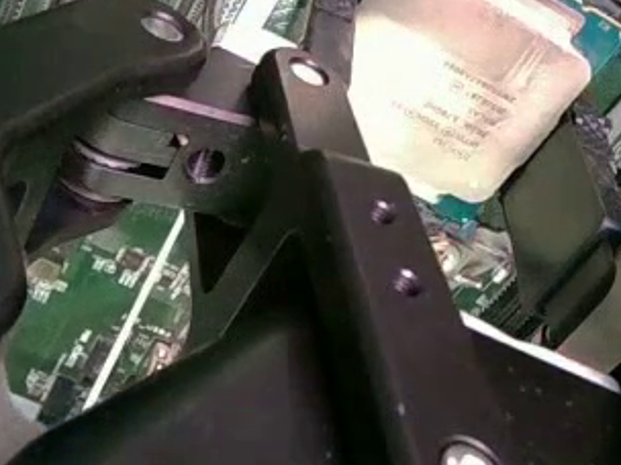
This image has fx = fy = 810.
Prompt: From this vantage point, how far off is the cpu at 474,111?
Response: 5.7 inches

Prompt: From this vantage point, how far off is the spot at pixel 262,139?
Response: 4.1 inches

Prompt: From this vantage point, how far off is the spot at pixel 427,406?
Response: 2.6 inches

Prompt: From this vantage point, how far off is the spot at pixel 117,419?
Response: 2.5 inches

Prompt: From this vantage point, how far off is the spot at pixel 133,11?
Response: 4.1 inches

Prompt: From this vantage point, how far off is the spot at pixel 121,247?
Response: 7.5 inches

